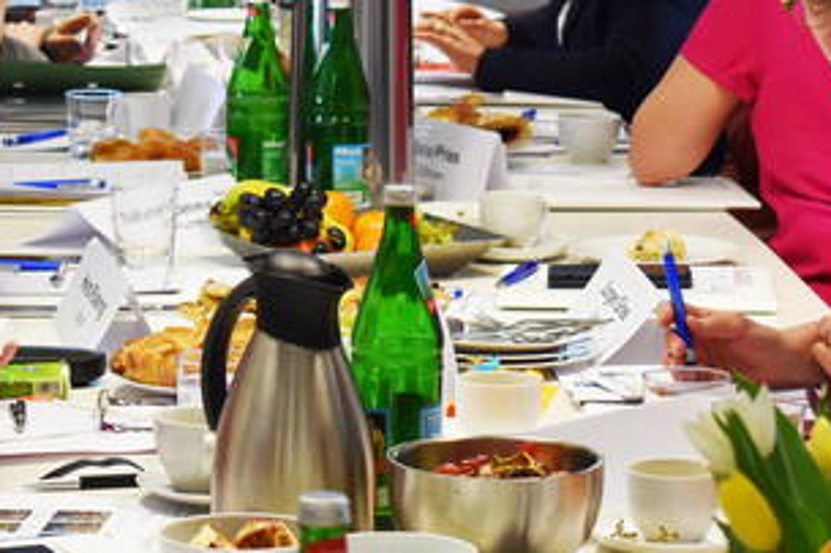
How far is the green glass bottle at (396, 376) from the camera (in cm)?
388.7
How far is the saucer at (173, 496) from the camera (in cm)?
386.2
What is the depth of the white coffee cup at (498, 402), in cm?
395.5
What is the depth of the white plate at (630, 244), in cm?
503.9
